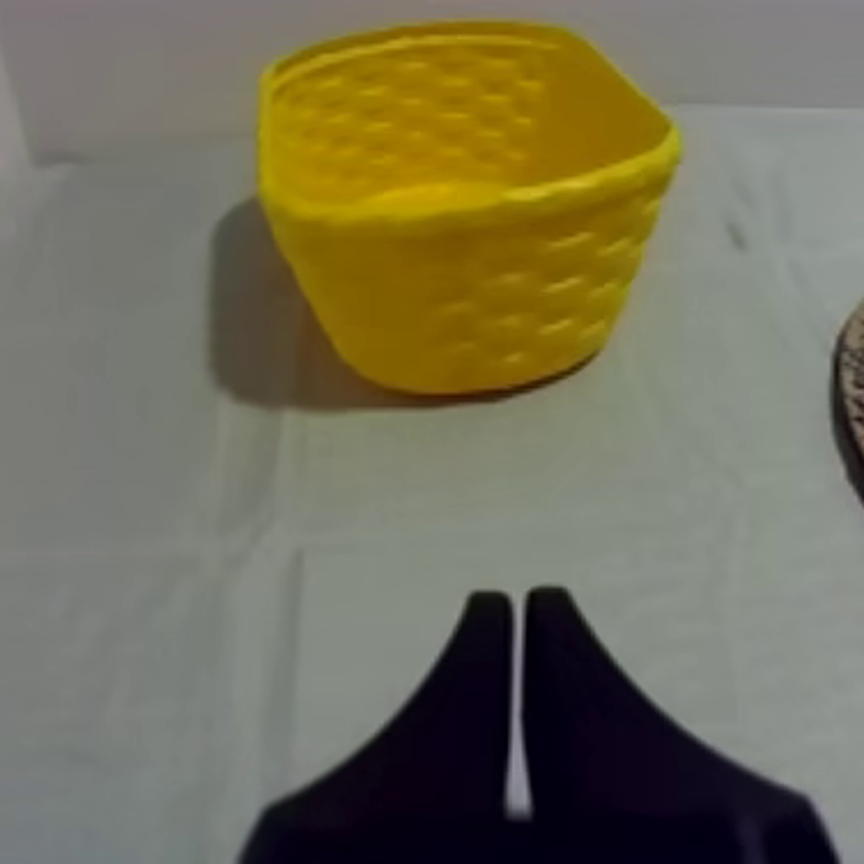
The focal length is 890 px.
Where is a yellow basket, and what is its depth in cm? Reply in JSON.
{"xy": [469, 150], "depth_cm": 55.3}
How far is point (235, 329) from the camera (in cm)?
47.1
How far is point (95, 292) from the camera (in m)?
0.506
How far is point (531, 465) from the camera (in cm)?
39.3
